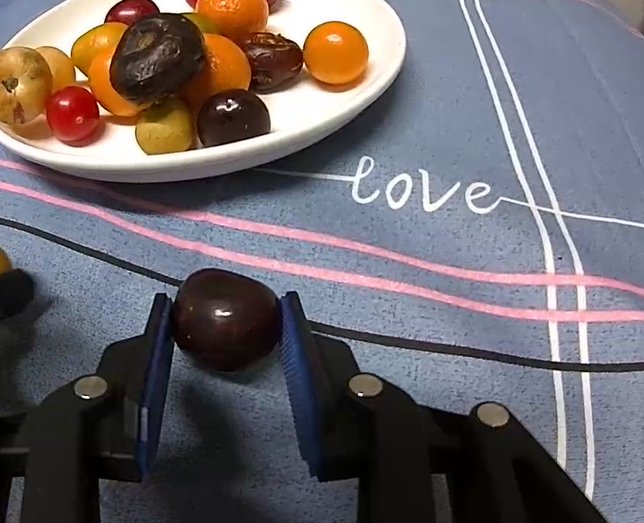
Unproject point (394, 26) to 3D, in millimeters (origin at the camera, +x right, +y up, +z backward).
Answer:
(47, 128, -212)

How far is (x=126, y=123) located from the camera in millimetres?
192

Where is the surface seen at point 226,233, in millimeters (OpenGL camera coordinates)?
(-38, 11, -165)

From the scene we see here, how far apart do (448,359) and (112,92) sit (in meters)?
0.185

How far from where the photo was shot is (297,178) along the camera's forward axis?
0.182 m

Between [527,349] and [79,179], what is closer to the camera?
[527,349]

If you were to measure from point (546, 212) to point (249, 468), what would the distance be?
0.153 meters

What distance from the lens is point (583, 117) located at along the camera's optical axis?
8.33 inches

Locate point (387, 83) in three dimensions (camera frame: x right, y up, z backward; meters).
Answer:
(0.032, 0.077, -0.177)

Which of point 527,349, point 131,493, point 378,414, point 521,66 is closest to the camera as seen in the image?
point 378,414

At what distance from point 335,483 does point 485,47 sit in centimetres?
26.4

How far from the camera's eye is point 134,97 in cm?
14.8

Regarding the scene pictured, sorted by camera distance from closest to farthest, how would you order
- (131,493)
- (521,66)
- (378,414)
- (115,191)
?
(378,414), (131,493), (115,191), (521,66)

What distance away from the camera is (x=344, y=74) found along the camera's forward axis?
20.3 cm

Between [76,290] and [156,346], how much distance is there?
0.259ft

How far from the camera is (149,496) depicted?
4.40 inches

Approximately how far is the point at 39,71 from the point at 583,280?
0.842 feet

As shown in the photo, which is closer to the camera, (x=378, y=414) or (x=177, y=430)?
(x=378, y=414)

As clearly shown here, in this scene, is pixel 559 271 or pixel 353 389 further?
pixel 559 271

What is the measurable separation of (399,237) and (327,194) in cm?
3.6

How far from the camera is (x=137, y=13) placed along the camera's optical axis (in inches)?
8.15

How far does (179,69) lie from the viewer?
0.480 ft

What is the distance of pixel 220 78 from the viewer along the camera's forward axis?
0.173 m
